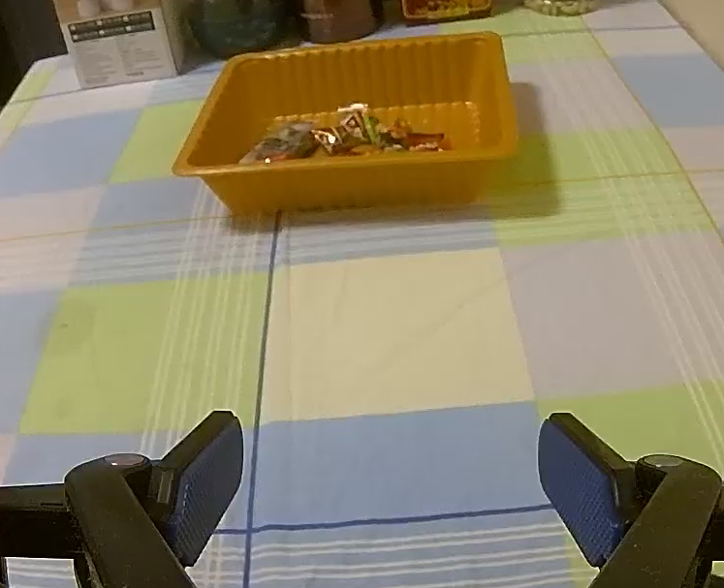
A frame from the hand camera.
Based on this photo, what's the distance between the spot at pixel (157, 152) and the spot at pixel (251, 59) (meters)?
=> 0.133 meters
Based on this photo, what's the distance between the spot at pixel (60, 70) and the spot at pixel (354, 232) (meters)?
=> 0.565 meters
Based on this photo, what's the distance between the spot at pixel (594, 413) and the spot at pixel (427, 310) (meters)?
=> 0.139 meters
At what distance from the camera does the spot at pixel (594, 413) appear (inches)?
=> 16.5 inches
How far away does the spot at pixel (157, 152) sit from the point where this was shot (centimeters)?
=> 70.2 centimeters
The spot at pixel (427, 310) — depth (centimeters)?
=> 50.0 centimeters
